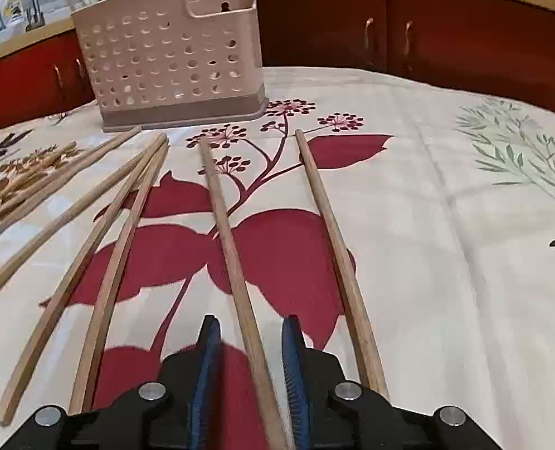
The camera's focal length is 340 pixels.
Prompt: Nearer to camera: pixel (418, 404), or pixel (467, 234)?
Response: pixel (418, 404)

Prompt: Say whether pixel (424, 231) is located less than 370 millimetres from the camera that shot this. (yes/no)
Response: Yes.

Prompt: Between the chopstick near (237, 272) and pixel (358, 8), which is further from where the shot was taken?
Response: pixel (358, 8)

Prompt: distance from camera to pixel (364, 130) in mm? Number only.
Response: 278

